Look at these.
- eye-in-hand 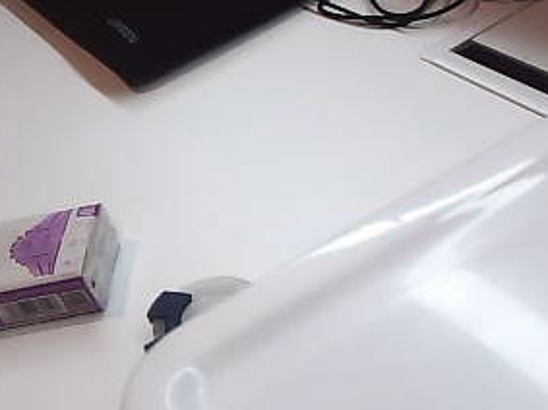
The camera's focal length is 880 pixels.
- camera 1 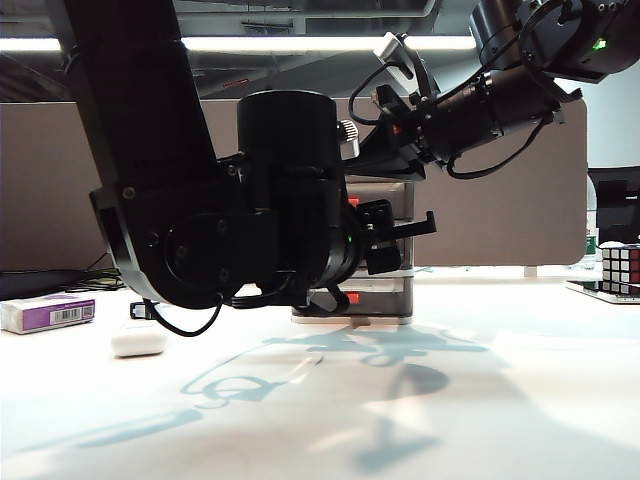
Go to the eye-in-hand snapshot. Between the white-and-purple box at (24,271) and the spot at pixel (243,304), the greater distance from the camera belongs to the white-and-purple box at (24,271).
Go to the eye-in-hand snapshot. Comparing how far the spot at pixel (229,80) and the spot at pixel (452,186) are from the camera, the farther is the spot at pixel (229,80).
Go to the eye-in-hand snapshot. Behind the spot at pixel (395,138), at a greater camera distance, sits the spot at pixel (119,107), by 11 cm.
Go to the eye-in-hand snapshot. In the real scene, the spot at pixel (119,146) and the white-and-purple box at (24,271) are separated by 14 cm, point to point.
